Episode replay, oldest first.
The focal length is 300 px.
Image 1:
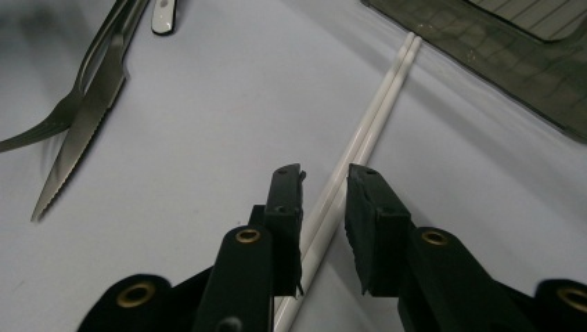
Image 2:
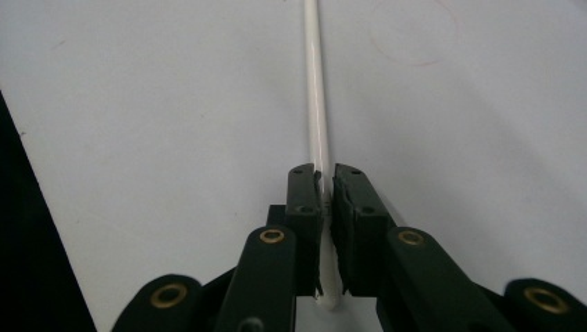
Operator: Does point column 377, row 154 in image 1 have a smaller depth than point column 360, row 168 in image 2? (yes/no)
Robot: No.
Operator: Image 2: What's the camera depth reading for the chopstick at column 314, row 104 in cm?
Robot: 12.3cm.
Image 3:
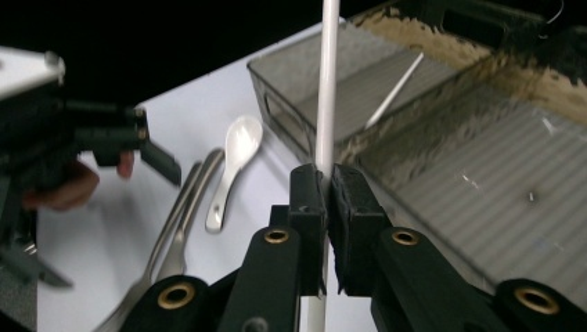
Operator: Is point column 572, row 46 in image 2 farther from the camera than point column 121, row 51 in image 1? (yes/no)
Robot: No.
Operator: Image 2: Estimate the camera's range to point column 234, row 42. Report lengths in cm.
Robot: 13.5cm.
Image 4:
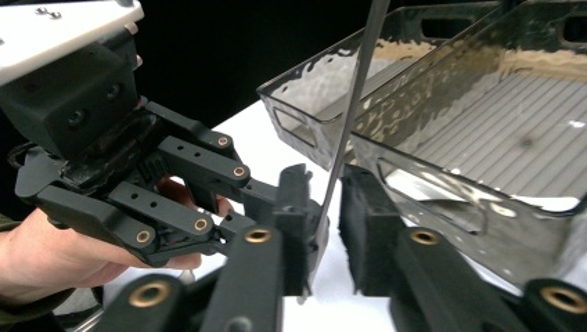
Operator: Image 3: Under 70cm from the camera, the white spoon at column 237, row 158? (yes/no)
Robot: Yes.
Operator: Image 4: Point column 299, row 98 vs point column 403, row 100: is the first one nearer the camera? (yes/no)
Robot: No.
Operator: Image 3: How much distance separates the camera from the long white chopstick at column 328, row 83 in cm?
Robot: 11.2cm.
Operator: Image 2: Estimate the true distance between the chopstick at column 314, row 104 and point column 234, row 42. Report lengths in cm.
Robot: 4.9cm.
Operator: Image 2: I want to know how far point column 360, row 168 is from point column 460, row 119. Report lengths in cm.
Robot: 4.4cm.
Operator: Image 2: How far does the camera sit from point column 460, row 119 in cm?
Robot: 11.8cm.
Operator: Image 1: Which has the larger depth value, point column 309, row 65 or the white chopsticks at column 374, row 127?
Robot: Point column 309, row 65.
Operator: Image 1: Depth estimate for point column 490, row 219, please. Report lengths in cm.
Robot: 11.8cm.
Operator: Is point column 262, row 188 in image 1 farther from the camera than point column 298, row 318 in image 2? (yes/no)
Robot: Yes.
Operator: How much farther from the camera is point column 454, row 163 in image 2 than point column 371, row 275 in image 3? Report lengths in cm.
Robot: 3.7cm.
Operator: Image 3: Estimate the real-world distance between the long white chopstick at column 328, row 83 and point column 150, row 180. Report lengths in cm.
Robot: 28.4cm.
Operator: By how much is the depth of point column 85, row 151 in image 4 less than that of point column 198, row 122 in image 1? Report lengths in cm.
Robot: 2.5cm.
